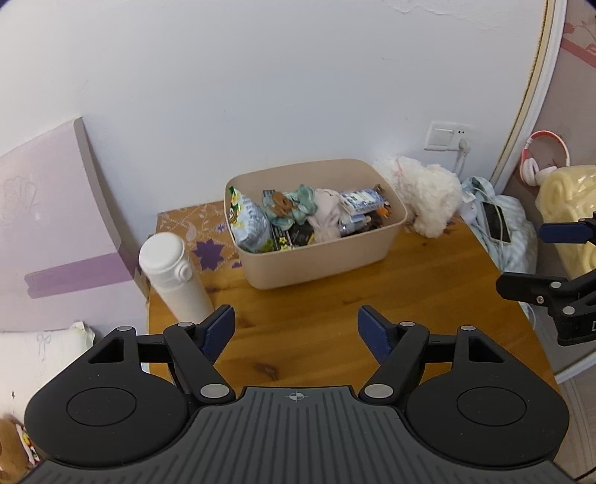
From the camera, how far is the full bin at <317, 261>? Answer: Maybe 455 millimeters.
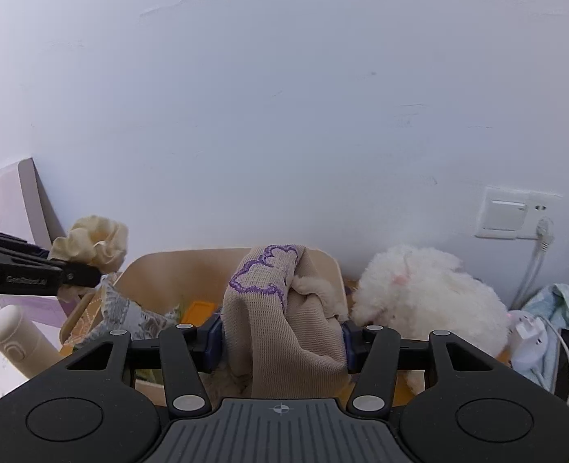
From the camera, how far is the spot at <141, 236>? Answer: Maybe 488 millimeters.
